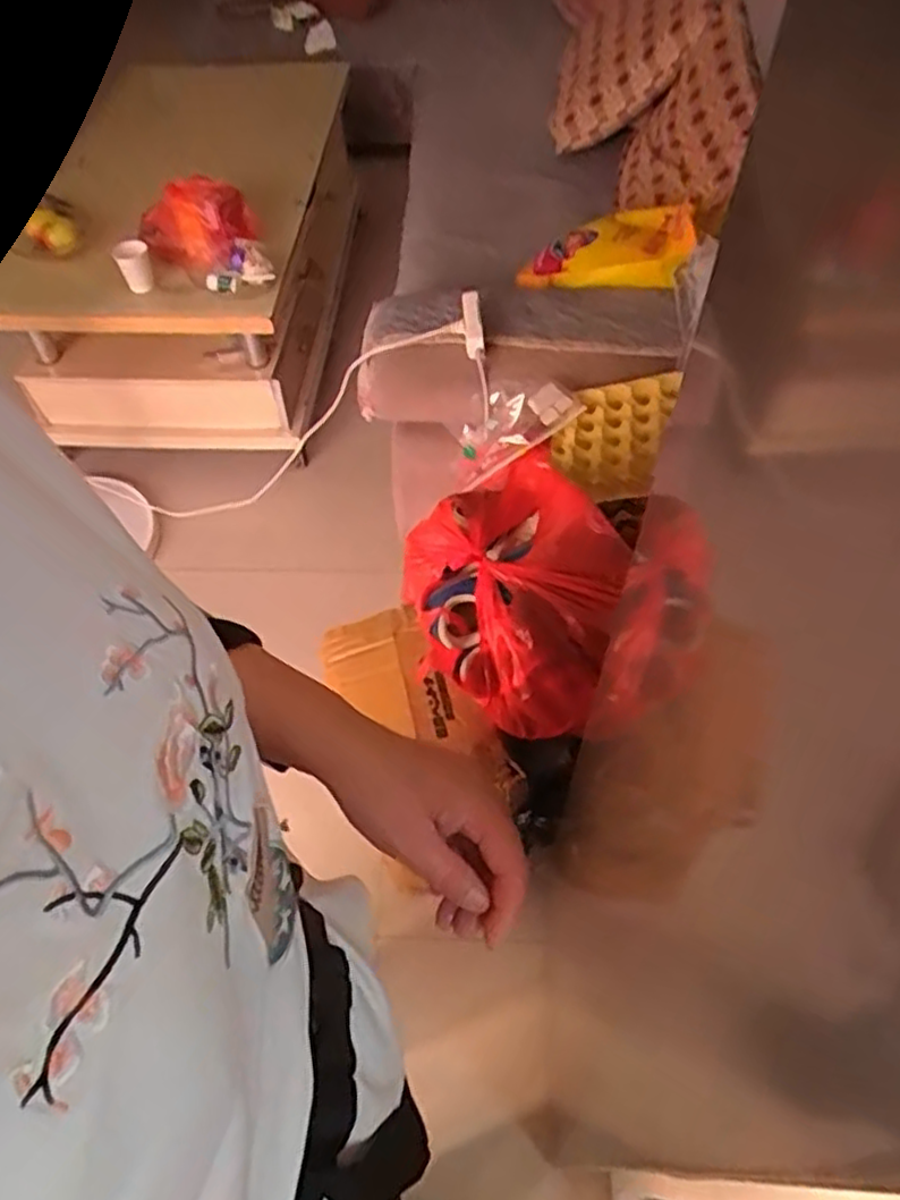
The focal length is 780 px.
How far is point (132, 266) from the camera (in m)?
1.582
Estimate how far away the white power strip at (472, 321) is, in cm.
136.5
